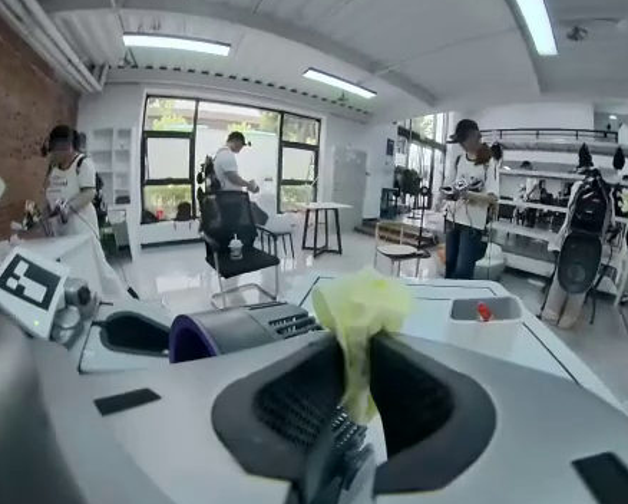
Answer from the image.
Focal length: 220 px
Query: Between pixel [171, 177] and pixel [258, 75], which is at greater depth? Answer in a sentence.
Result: The more distant is pixel [171, 177].
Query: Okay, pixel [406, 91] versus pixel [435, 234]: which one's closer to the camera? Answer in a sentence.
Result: The closer one is pixel [406, 91].
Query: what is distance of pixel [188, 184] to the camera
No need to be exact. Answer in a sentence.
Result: The depth is 12 feet.
